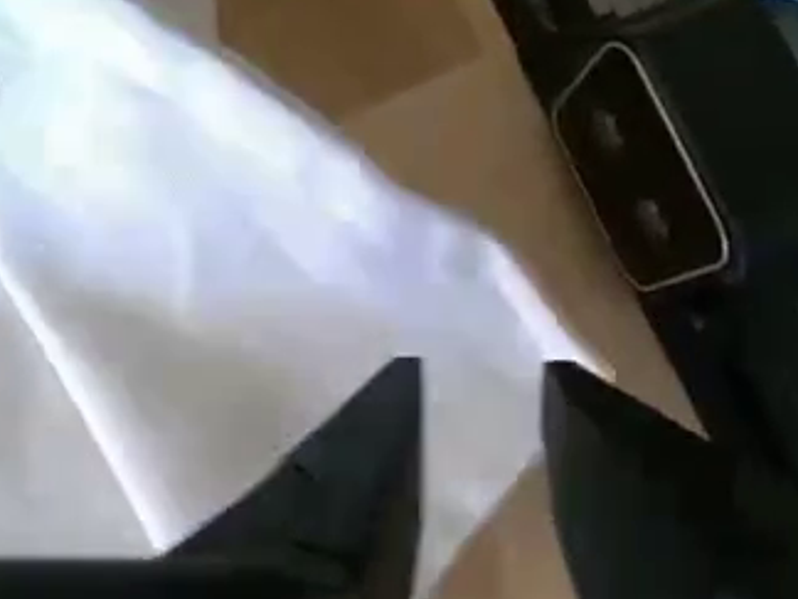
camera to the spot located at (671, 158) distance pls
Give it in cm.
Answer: 12.8 cm
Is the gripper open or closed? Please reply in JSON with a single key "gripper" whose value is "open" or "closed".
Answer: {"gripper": "open"}
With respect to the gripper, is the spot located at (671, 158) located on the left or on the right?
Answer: right
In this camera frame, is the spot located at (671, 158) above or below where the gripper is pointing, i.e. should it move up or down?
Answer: up
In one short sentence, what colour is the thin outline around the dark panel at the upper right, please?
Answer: The thin outline is a pale silvery or cream colour.
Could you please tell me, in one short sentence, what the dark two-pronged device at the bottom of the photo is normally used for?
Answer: It is normally used for gripping and picking up objects.
